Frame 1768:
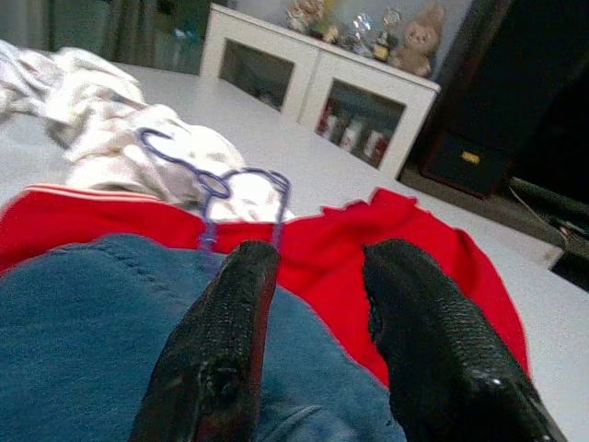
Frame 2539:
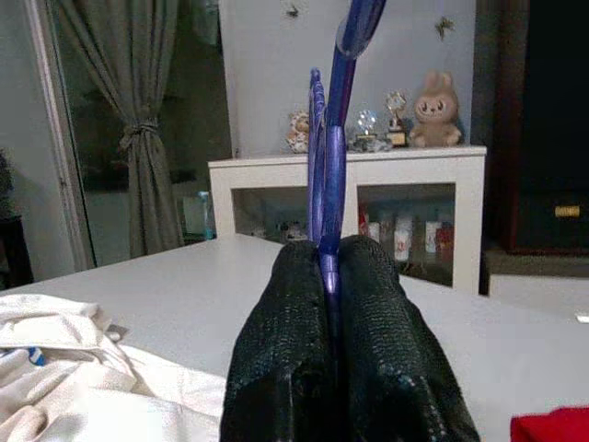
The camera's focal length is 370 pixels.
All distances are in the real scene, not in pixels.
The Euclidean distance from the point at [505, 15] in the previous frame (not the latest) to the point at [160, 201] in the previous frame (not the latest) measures one hundred eighteen centimetres.
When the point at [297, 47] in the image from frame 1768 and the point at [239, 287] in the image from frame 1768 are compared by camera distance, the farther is the point at [297, 47] in the image from frame 1768.
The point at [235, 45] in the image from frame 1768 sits one hundred twenty-seven centimetres from the camera.
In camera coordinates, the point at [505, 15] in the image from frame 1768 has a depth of one hundred eight centimetres.
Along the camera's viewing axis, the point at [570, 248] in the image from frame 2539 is ninety-six centimetres out.
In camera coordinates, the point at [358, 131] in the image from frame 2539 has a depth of one hundred thirty-four centimetres.
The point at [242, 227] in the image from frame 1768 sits forty centimetres from the camera.
